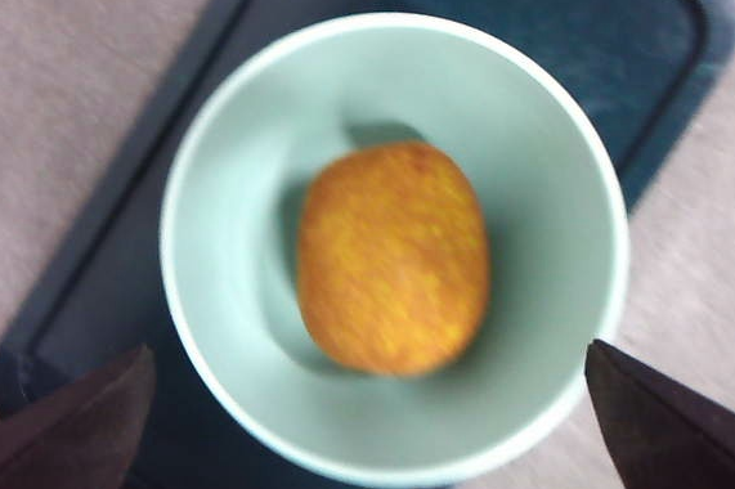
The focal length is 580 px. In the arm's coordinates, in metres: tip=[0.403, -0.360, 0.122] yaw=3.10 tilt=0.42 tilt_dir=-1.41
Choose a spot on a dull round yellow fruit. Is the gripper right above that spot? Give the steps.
Dull round yellow fruit: at (393, 247)
Going straight down, the gripper lands at: (390, 331)
Gap right in the picture: about 0.001 m
Gap up in the picture: about 0.024 m
Picture right, in the arm's axes = (cos(yaw), sin(yaw)) = (cos(3.10), sin(3.10)) = (-0.999, 0.042)
Picture up, in the arm's axes = (-sin(yaw), cos(yaw)) = (-0.042, -0.999)
Move = gap right * picture right + gap up * picture up = 0.001 * (-0.999, 0.042) + 0.024 * (-0.042, -0.999) = (-0.002, -0.024) m
New position = tip + move = (0.403, -0.360) + (-0.002, -0.024) = (0.401, -0.384) m
Distance to move = sqrt((-0.002)^2 + (-0.024)^2) = 0.024 m
Lined up (within 0.02 m)? 0.024 >= 0.02, so no
